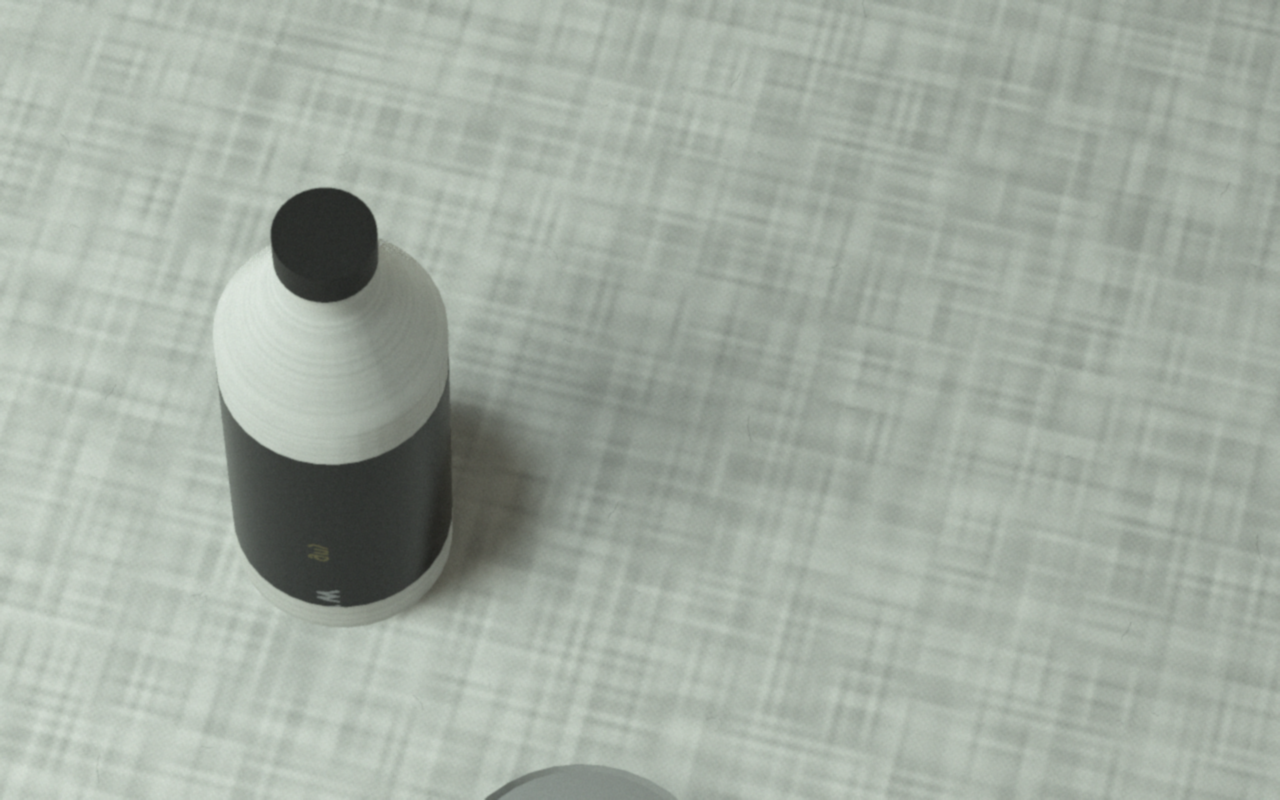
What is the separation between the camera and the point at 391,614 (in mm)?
1474

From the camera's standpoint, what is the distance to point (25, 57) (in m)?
1.568

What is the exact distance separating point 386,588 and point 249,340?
130 millimetres

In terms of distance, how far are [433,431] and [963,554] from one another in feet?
0.633

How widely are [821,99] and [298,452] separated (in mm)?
278

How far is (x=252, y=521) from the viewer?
4.704ft

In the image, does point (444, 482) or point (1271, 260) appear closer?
point (444, 482)

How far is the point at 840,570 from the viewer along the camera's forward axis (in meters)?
1.487

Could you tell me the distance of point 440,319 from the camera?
1.374 m

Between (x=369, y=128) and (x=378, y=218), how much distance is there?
34 millimetres

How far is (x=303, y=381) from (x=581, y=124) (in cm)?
24.1

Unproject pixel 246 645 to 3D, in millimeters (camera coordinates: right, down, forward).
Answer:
(-122, 76, 1470)

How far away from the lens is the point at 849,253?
5.057 ft

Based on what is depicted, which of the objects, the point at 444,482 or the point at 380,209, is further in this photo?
the point at 380,209

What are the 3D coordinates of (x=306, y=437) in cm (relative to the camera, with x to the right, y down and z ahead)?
(-9.6, 1.1, 136.2)

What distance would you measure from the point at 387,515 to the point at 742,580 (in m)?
0.131

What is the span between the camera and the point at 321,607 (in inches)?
57.56

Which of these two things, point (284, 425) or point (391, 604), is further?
point (391, 604)

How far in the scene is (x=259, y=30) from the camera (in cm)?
157.6

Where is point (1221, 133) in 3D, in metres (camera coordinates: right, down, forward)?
(0.192, -0.088, 1.566)

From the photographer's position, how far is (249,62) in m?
1.570
